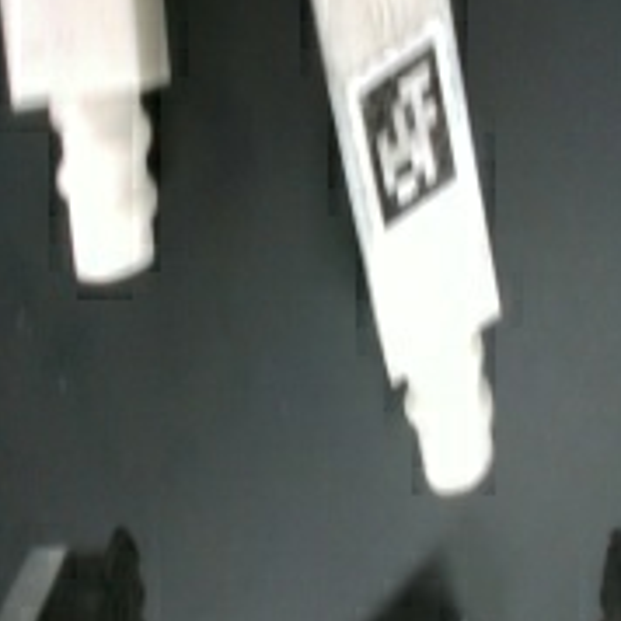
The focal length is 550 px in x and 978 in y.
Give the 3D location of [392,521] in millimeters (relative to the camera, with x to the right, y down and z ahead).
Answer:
(27, 39, 180)

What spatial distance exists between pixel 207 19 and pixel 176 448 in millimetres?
74

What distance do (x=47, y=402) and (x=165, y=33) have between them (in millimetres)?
73

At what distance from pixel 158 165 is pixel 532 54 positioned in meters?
0.111

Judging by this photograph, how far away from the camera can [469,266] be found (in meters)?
0.136

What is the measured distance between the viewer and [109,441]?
17.4 centimetres

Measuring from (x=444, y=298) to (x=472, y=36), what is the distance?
5.1 centimetres

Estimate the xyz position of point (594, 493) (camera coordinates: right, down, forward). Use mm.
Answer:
(94, 34, 180)

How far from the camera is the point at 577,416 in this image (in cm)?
17.6

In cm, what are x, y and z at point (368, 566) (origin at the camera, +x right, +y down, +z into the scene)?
(1.9, 4.8, 18.2)

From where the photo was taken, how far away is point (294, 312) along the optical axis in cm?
17.0

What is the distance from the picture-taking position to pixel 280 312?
16.9 cm

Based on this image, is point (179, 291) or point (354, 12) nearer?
point (354, 12)

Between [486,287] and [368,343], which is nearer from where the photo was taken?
[486,287]

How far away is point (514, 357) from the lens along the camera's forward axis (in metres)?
0.173

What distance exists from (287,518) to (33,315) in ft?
0.277

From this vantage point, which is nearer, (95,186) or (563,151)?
(95,186)

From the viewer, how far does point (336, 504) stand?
0.587 ft

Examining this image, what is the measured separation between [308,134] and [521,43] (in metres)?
0.065

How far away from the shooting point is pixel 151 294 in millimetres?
168

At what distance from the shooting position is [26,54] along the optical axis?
0.129 meters
